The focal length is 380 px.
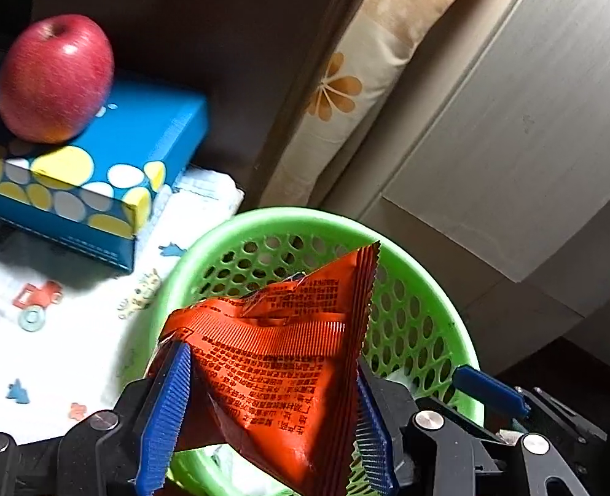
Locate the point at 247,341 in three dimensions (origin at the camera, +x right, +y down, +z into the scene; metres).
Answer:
(-0.018, 0.030, 0.119)

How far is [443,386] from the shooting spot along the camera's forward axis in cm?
31.3

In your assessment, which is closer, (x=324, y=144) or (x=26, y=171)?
(x=26, y=171)

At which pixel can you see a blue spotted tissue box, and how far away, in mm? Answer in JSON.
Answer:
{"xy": [61, 163], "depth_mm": 204}

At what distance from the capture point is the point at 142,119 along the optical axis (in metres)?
0.26

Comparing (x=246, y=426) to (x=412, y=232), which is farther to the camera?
(x=412, y=232)

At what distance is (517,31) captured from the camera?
0.40 meters

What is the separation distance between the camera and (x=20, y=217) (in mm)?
232

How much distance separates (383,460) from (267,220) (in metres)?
0.24

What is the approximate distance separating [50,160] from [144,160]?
6.6 cm

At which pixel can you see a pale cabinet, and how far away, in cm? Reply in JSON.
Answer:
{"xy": [540, 83], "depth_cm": 43.7}

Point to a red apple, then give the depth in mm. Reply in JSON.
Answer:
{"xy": [55, 80], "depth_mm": 172}

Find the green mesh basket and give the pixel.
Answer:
(264,221)

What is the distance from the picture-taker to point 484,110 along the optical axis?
0.49m

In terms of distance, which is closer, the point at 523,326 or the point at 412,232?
the point at 412,232

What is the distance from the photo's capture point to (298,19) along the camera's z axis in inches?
10.40

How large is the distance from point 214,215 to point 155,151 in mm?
100

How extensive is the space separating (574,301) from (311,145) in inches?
28.50

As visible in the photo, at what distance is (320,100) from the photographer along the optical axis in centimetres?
62.1

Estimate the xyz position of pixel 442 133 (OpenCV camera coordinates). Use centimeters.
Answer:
(21.4, -17.5, 53.7)

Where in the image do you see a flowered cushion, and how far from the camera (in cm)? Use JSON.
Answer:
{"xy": [387, 40], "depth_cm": 52.4}

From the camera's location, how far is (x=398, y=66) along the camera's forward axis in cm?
56.2

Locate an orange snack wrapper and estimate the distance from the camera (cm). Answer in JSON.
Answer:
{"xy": [289, 366], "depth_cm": 10.9}
